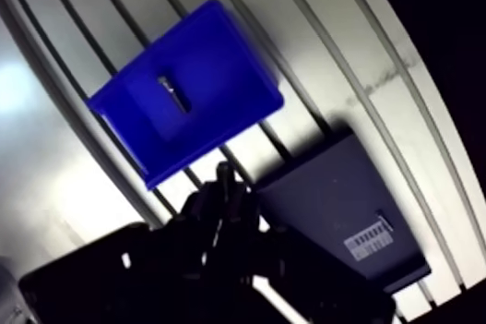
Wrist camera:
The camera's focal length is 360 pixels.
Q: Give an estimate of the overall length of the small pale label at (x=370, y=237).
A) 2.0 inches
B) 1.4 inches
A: A) 2.0 inches
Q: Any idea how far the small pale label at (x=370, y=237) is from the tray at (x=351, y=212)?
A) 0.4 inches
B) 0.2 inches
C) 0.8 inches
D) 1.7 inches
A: D) 1.7 inches
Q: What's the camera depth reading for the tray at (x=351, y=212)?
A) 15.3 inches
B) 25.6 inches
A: A) 15.3 inches
